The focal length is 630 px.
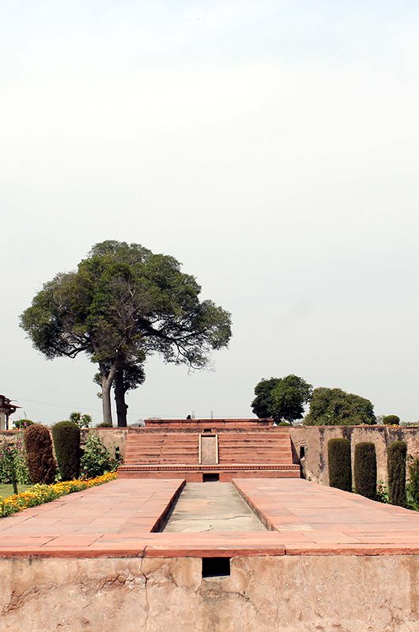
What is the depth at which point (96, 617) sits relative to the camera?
4836 mm

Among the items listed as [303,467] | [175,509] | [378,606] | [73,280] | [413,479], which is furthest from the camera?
[73,280]

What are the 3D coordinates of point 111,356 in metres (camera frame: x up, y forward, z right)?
(-2.15, 33.03, -5.15)

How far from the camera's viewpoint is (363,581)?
4961 mm

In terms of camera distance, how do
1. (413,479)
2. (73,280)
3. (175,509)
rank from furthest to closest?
(73,280), (413,479), (175,509)

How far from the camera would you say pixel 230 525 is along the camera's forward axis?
26.3 ft

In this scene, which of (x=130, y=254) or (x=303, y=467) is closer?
(x=303, y=467)

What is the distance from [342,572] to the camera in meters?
4.97

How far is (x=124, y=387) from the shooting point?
39000 mm

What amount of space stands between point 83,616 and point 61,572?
0.37 meters

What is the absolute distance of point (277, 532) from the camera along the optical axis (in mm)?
5949

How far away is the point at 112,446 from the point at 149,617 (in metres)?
14.6

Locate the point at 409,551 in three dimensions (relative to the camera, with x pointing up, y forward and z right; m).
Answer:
(-1.90, 5.05, 1.61)

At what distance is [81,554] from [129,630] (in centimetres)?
67

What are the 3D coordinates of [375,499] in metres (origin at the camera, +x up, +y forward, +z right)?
(-4.24, 14.43, 3.82)

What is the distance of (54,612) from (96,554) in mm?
527

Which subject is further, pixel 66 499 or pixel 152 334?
pixel 152 334

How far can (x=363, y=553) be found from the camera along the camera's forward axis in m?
5.03

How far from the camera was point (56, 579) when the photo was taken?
4914 millimetres

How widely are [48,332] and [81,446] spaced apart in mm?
16595

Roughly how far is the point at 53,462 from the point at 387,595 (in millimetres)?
11845

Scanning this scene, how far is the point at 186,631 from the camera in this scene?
15.8ft
